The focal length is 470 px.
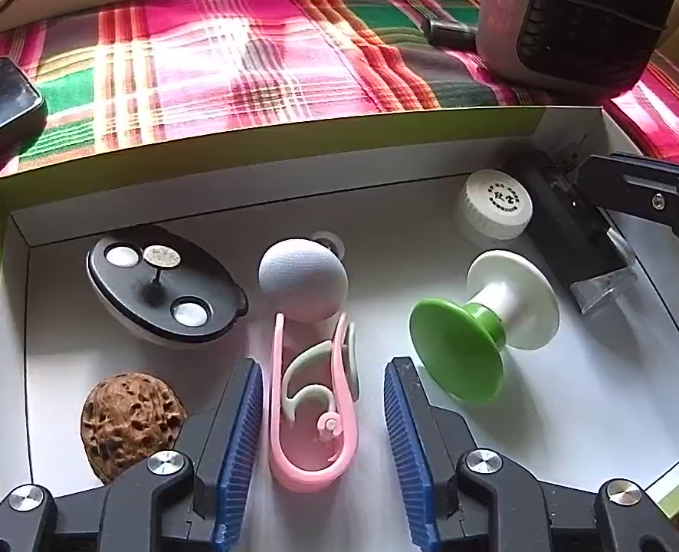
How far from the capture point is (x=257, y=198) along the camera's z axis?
156 mm

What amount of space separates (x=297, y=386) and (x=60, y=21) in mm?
271

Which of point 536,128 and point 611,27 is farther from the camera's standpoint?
point 611,27

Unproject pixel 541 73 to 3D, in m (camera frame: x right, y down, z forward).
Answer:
(0.112, -0.109, 0.225)

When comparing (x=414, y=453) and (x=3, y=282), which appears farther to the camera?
(x=3, y=282)

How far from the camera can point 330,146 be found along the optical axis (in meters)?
0.150

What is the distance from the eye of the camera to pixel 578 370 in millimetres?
146

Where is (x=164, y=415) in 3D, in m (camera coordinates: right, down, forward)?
(-0.039, 0.032, 0.099)

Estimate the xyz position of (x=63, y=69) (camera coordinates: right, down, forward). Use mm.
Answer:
(-144, -107, 200)

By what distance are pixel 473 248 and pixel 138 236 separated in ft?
0.374

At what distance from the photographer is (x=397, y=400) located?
0.107 meters

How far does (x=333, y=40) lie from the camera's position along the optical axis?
0.239 metres

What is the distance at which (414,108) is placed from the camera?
213 millimetres

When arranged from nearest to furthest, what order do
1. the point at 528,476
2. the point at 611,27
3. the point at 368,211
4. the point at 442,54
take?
the point at 528,476
the point at 368,211
the point at 611,27
the point at 442,54

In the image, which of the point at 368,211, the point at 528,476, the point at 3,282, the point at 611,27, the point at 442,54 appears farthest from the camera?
the point at 442,54

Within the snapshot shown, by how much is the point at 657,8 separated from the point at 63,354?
0.317 meters

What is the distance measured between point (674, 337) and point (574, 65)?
0.153m

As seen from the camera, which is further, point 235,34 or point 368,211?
point 235,34

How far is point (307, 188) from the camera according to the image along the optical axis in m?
0.161

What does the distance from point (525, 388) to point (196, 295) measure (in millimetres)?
104

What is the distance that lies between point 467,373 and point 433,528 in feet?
0.186

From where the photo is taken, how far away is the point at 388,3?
0.930ft

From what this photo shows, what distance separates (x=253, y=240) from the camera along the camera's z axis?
0.154 meters
